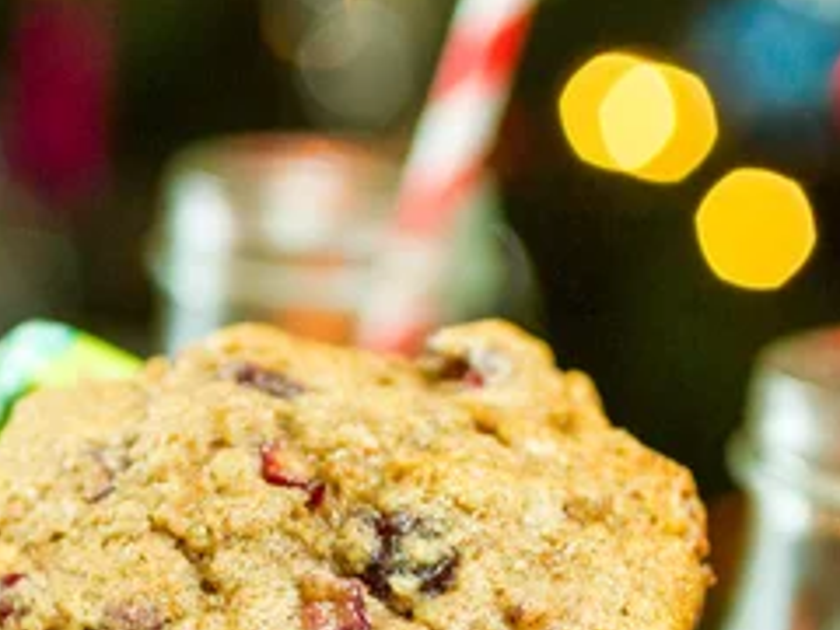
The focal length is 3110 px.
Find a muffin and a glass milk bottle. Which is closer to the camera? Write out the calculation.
Muffin: at (313, 603), depth ≈ 31.4 cm
Glass milk bottle: at (313, 243), depth ≈ 48.4 cm
Comparison: 31.4 < 48.4
Closer: muffin
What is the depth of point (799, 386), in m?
0.38
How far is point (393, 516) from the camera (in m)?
0.32
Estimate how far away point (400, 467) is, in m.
0.32
